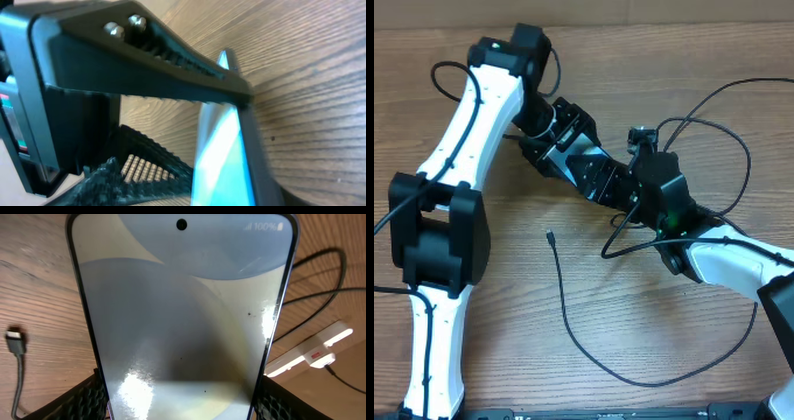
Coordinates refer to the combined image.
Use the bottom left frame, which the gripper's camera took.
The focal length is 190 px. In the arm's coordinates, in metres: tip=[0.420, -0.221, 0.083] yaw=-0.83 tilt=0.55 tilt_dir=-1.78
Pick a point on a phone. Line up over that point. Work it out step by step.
Phone: at (180, 299)
Spot straight below the gripper: (181, 383)
Gap right in the image ≈ 0.004 m
Gap up in the image ≈ 0.046 m
Image right, in the arm's axes = (cos(yaw), sin(yaw)) = (cos(-0.83), sin(-0.83)) = (0.675, -0.738)
Image up, in the arm's axes = (-sin(yaw), cos(yaw)) = (0.738, 0.675)
Move = gap right * image right + gap up * image up = 0.004 * (0.675, -0.738) + 0.046 * (0.738, 0.675) = (0.037, 0.028) m
Target = tip + move = (0.420, -0.221) + (0.037, 0.028) = (0.457, -0.193) m
Length of the move = sqrt(0.037^2 + 0.028^2) = 0.046 m
Already lined up (within 0.02 m)? 0.046 >= 0.02, so no
